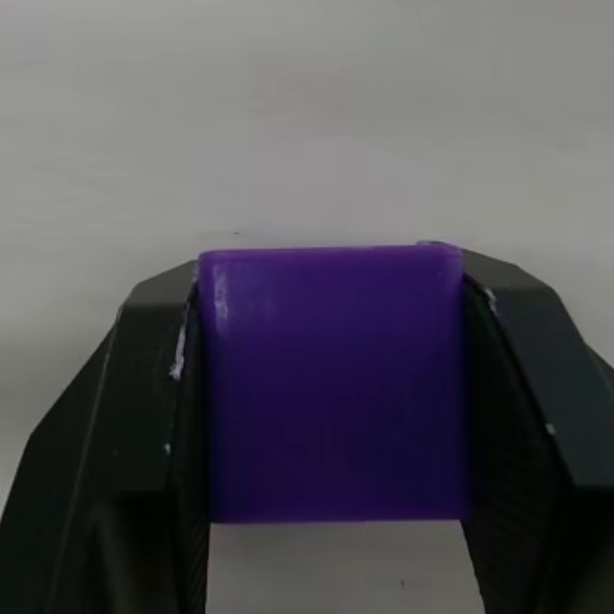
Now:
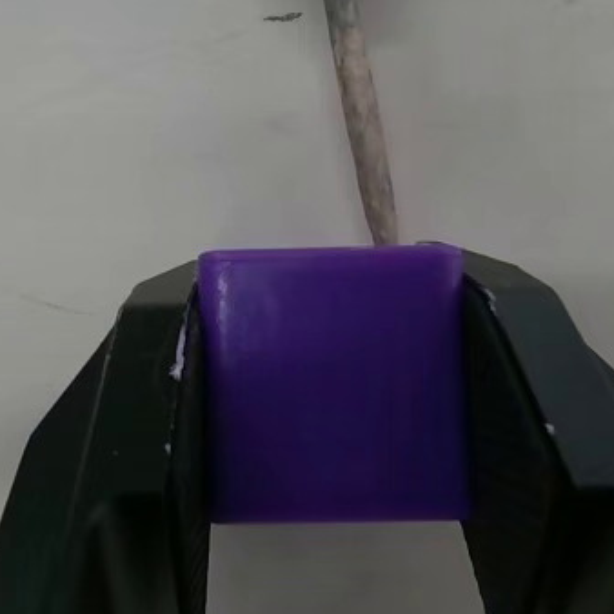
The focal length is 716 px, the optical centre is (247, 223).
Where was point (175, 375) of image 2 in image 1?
on the gripper
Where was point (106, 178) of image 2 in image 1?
out of view
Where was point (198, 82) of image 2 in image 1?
out of view
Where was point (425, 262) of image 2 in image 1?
on the gripper
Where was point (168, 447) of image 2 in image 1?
on the gripper
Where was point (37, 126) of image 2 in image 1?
out of view
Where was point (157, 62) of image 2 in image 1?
out of view
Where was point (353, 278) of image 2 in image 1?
on the gripper
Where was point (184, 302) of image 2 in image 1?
on the gripper
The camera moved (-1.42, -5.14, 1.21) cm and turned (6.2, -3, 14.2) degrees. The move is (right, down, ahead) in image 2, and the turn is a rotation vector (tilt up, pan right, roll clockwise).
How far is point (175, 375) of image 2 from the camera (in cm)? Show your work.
In image 1: it moves with the camera, so can't triangulate
Estimated depth ≈ 6.6 cm
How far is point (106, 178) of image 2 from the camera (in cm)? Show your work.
In image 1: out of view, so can't triangulate
Estimated depth ≈ 11.0 cm
